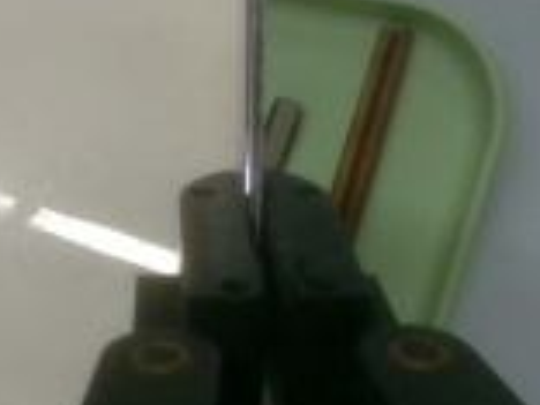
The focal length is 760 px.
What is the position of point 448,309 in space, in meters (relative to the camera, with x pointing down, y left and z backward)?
(0.030, -0.048, -0.216)

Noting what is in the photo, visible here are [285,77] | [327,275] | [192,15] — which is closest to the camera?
[327,275]

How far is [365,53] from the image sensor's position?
0.24 m

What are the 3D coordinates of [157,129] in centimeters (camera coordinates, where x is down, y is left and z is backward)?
(-1.2, 1.9, -12.7)

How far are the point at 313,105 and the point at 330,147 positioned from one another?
1.5 cm

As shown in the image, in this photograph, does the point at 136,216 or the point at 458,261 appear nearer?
the point at 136,216

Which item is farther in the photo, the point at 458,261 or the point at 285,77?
the point at 285,77

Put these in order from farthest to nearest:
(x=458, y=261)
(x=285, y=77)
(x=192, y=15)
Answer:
(x=285, y=77) → (x=458, y=261) → (x=192, y=15)

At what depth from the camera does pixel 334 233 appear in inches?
3.51

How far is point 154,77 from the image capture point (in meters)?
0.13

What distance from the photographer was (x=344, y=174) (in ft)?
0.76

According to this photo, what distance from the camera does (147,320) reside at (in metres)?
0.08

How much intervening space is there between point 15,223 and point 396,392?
97 mm

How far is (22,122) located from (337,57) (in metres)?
0.13

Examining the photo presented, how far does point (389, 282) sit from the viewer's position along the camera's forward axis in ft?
0.75

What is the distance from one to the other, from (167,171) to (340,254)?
0.05 meters

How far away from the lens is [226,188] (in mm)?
102

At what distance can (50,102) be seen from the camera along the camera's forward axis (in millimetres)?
135

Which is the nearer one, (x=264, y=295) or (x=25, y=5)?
(x=264, y=295)

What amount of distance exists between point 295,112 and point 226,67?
0.12 metres

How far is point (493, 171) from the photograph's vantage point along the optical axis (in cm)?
21.8

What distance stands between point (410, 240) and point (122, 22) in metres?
0.13

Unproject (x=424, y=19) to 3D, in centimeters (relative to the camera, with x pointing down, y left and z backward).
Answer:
(-5.4, -4.5, -22.7)
